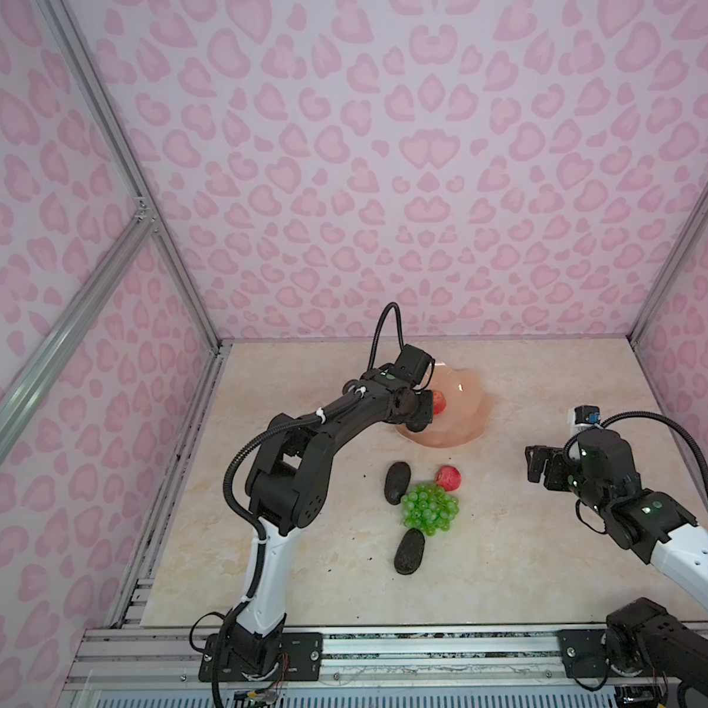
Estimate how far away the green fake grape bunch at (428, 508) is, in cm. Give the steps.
Actual size ~ 9.6 cm
Endpoints: (413, 527), (443, 488)
Size in pixels = sqrt((443 - 413)**2 + (527 - 488)**2) = 49 px
Focal length ~ 440 px
Distance = focal length * actual size / size in pixels = 440 * 9.6 / 49 = 86.2 cm
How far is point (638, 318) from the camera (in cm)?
121.7
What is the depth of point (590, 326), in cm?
124.8
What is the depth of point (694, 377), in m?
1.042
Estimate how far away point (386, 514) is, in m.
0.915
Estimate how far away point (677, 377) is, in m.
1.106
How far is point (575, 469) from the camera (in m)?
0.702
